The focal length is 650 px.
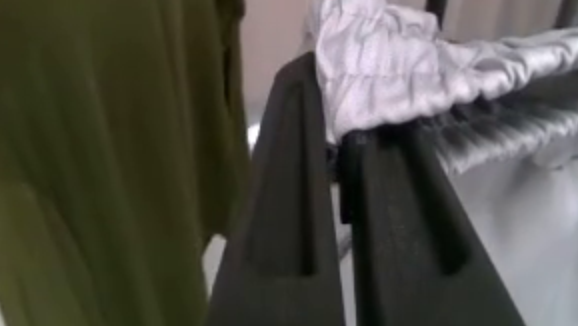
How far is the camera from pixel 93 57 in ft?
1.37

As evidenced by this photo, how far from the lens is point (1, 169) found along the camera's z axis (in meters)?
0.36

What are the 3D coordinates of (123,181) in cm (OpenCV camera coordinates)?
(-12.4, 1.3, 48.7)

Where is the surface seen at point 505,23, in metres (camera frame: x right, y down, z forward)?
(0.626, -0.406, 1.858)

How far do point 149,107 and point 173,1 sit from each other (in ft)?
0.29

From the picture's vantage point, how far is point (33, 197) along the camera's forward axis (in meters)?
0.39

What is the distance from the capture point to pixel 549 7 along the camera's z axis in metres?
1.90

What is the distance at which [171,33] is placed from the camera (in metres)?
0.52

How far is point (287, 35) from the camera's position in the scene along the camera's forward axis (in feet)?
4.94

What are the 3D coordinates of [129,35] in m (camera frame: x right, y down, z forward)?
(-0.114, -0.091, 0.452)

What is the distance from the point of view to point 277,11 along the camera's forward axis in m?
1.46

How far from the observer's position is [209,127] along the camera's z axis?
0.68 metres

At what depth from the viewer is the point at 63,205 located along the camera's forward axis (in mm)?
429
